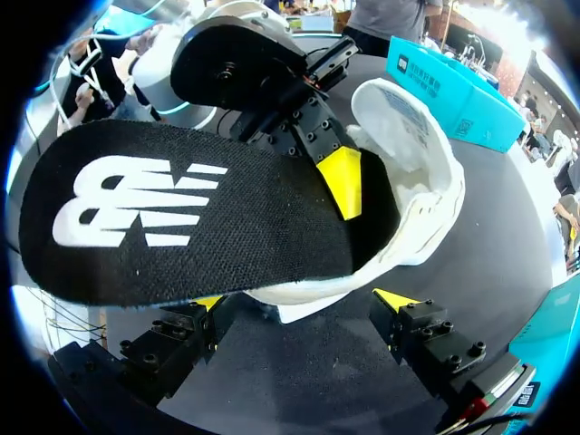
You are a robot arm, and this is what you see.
What distance is point (448, 265) from the camera at? I need it in centimeters. Reply in plain English.
The estimated depth of point (448, 265) from the camera is 18.1 cm.
What distance is point (233, 73) from the camera at? I need it in centimeters. Reply in plain English.
The estimated depth of point (233, 73) from the camera is 8.5 cm.
What distance is point (246, 201) from the camera at? I need it in centimeters. Reply in plain English.
The estimated depth of point (246, 201) from the camera is 6.0 cm.
What distance is point (455, 294) from the camera at? I need it in centimeters. Reply in plain English.
The estimated depth of point (455, 294) from the camera is 16.5 cm.
What distance is point (324, 149) from the camera at? I need it in centimeters. Reply in plain English.
The estimated depth of point (324, 149) from the camera is 9.8 cm.
What distance is point (314, 140) from the camera at? I need it in centimeters. Reply in plain English.
The estimated depth of point (314, 140) from the camera is 10.2 cm.
Could you estimate how far point (313, 130) is from the camera? I need it in centimeters. Reply in plain English.
Measured from the camera, point (313, 130) is 10.2 cm away.
how far is it point (314, 140) to point (313, 130)
I need it in centimeters. Reply in plain English.
The vector from point (314, 140) to point (313, 130) has a length of 0.7 cm.
